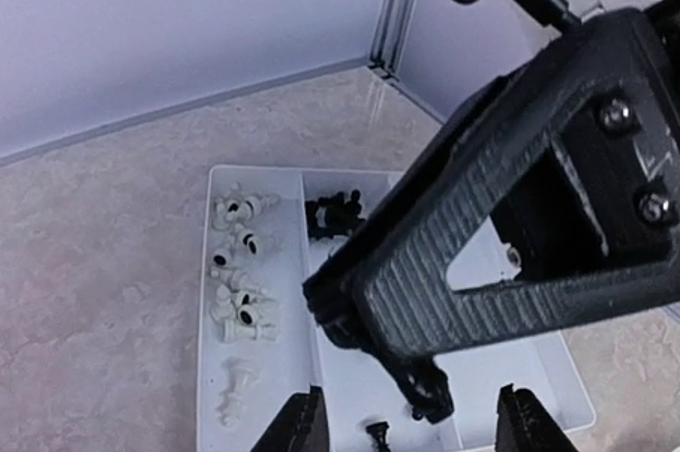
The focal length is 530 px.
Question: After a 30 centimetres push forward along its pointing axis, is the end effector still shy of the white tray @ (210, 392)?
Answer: no

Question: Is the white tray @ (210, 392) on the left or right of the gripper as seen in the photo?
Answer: left

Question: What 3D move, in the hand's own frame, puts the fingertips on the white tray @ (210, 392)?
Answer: left by 13.2 centimetres; down by 19.9 centimetres; forward by 15.2 centimetres

